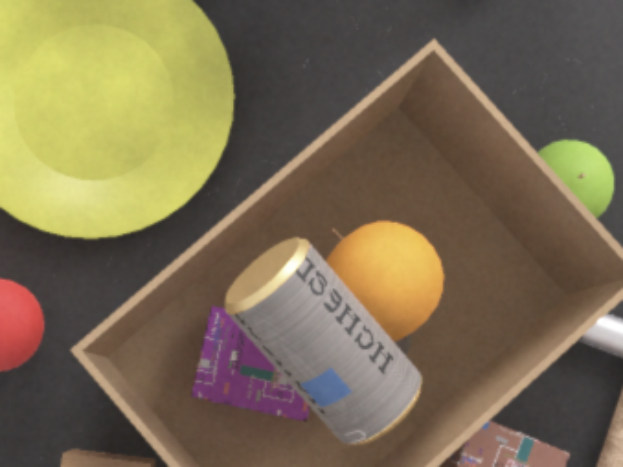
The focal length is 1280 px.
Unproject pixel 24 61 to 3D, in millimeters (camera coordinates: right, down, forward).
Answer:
(-218, -131, 961)

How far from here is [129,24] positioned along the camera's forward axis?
968 millimetres

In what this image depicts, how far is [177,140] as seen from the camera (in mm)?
958

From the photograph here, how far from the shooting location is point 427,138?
97.4 centimetres

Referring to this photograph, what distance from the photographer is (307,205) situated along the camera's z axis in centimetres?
96.3

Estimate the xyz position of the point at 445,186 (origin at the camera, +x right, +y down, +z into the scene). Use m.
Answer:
(0.102, -0.036, 0.972)

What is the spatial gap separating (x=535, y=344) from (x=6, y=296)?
0.367 metres

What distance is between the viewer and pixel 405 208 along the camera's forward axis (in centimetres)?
96.8

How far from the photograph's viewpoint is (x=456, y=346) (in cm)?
95.8

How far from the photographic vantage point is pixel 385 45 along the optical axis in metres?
0.985

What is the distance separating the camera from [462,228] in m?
0.969
